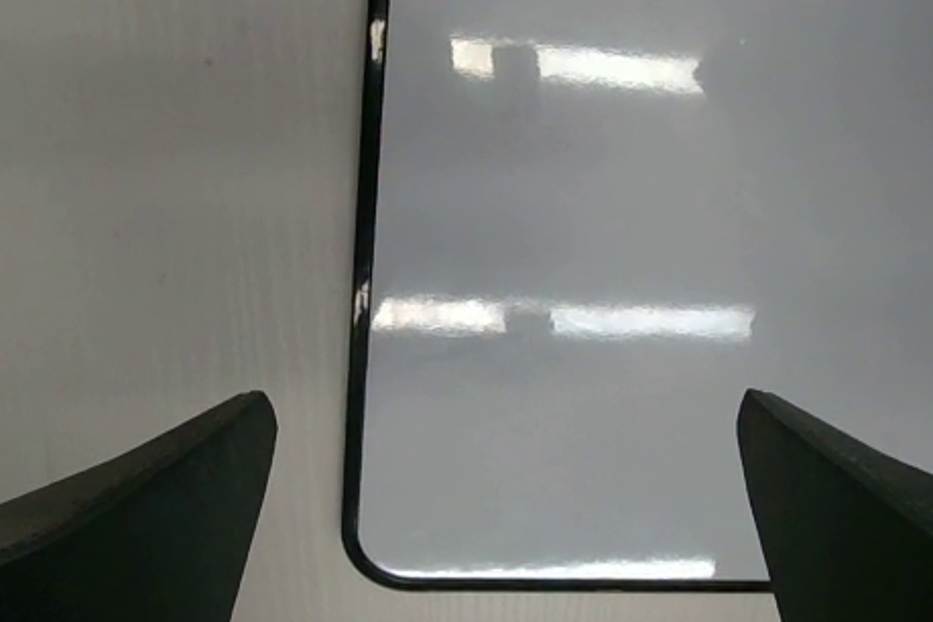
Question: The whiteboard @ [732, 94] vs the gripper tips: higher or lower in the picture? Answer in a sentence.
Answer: In the picture, the whiteboard @ [732, 94] appears higher than the gripper tips.

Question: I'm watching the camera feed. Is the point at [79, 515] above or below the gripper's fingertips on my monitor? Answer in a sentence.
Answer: In the camera image, the point at [79, 515] is below the gripper's fingertips.

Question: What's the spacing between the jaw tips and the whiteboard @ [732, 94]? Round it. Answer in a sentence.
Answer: That's about 13 centimeters.

